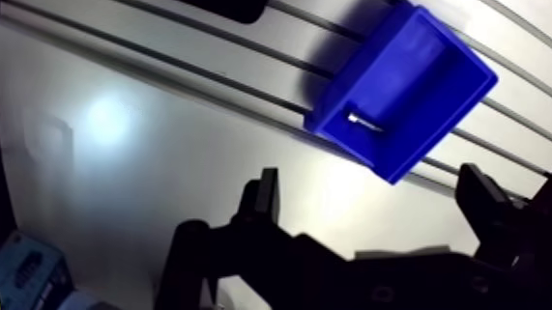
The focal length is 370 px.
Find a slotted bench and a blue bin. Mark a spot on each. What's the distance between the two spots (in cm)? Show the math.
Slotted bench: pixel (167, 140), depth ≈ 43.2 cm
Blue bin: pixel (343, 90), depth ≈ 32.8 cm
Difference across the image ≈ 20.7 cm
Depth difference = 43.2 - 32.8 = 10.4 cm
Straight-line distance = sqrt(difference across the image^2 + depth difference^2) = sqrt(20.7^2 + 10.4^2) = 23.2 cm
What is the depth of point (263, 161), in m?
0.438
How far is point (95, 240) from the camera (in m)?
0.548
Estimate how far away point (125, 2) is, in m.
0.359
